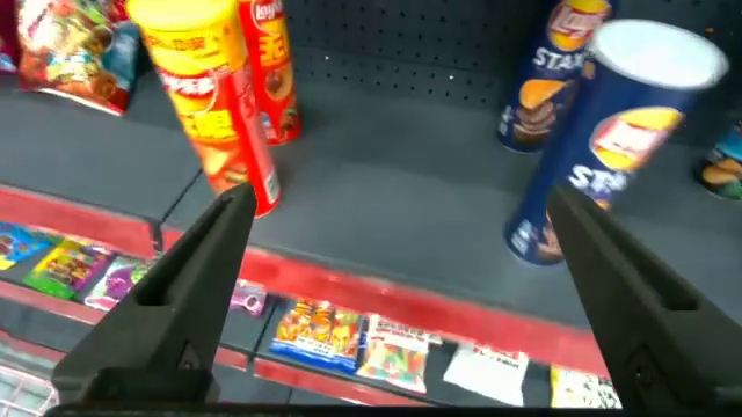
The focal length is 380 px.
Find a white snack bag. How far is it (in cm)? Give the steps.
Pixel: (485, 371)
Edges: (452, 360), (522, 380)
Size in pixels = √((522 - 452)² + (380 - 360)²) = 73 px
Actual size ≈ 12.9 cm
Depth = focal length × actual size / size in pixels = 380 × 12.9 / 73 = 67.2 cm
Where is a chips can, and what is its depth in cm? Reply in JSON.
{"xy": [191, 29], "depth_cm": 23.6}
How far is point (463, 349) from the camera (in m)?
0.717
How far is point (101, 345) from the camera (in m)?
0.067
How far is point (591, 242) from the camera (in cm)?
9.3
